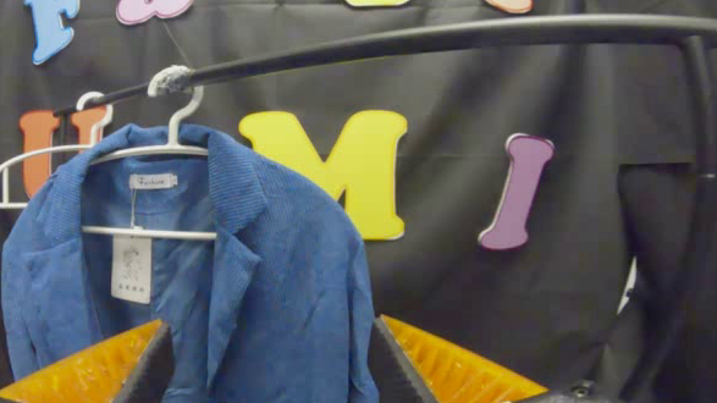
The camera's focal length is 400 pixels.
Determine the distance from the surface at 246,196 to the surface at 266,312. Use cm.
Estimated: 14.3 cm.
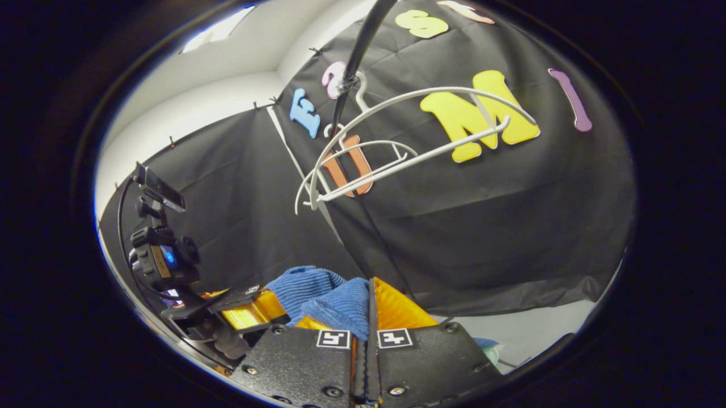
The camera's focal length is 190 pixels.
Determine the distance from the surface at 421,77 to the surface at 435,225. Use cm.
Estimated: 67.6 cm.
